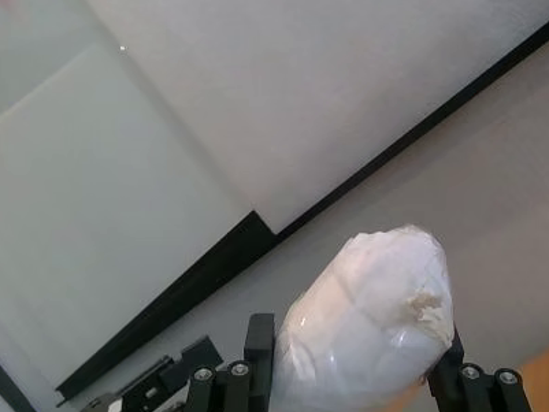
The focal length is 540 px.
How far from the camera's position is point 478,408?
126 millimetres

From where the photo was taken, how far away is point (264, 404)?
0.466 feet

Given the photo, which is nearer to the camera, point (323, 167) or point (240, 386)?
point (240, 386)

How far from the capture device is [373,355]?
0.461 feet

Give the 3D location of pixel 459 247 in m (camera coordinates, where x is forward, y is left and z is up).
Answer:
(0.556, -0.194, -0.043)

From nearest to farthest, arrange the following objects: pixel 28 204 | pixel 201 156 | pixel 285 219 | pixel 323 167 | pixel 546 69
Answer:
pixel 546 69, pixel 323 167, pixel 285 219, pixel 201 156, pixel 28 204

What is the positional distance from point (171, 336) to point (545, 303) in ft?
2.35

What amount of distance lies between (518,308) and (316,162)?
263mm

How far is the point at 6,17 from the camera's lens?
2.848ft

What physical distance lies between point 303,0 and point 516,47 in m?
0.20

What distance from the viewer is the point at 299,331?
155 mm

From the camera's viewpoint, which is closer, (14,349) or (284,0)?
(284,0)

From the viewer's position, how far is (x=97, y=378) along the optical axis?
135.5 centimetres

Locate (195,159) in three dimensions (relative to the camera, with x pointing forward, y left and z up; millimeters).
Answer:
(747, 107, 64)

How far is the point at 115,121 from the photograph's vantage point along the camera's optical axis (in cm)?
81.9

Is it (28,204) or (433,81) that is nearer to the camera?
(433,81)

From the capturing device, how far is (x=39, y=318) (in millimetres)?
1496

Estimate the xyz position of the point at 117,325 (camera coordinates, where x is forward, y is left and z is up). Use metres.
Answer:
(1.193, 0.336, -0.256)

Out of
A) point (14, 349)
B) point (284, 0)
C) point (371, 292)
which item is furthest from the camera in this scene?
point (14, 349)

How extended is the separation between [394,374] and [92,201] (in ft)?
3.00

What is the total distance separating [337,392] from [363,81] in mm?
407

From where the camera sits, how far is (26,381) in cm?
190.2

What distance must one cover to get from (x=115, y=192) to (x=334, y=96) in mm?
509
